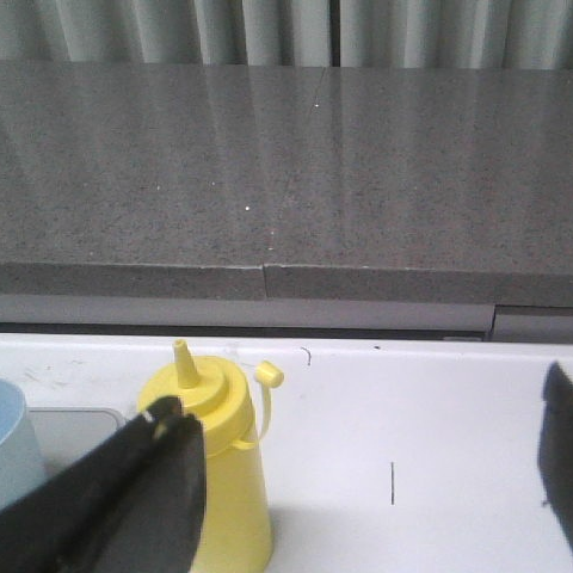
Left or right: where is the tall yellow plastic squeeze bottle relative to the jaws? left
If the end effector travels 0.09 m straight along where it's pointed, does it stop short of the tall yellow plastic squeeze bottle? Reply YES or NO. YES
